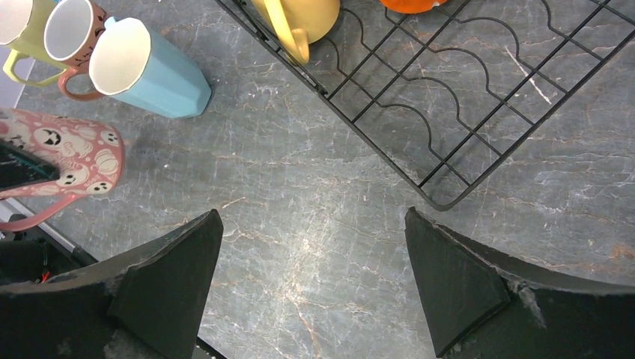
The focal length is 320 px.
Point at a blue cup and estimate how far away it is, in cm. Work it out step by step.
Location: (141, 71)
Endpoints: (138, 106), (166, 40)
Size in pixels = √((166 − 138)² + (106 − 40)²) = 72 px
True size ≈ 7.5 cm
Distance from the camera = focal length × true size / size in pixels = 320 × 7.5 / 72 = 33.3 cm
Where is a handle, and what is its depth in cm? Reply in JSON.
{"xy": [296, 46], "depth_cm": 30.4}
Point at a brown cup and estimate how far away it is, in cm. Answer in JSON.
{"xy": [73, 30], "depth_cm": 38.0}
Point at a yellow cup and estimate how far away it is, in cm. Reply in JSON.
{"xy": [19, 29], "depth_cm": 39.2}
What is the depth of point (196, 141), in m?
0.415
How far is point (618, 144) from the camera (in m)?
0.265
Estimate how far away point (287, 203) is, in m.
0.360
